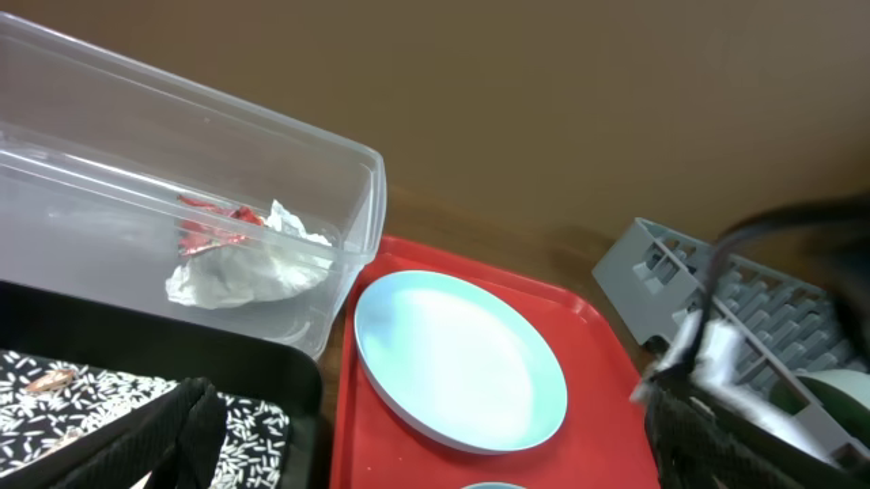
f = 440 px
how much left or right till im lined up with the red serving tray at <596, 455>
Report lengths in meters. Right 0.125 meters.
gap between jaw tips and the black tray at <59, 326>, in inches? 9.6 inches.
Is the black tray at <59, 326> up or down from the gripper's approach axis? Down.
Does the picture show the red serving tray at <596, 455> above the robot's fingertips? No.
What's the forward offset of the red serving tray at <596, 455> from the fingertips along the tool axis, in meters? 0.165 meters.
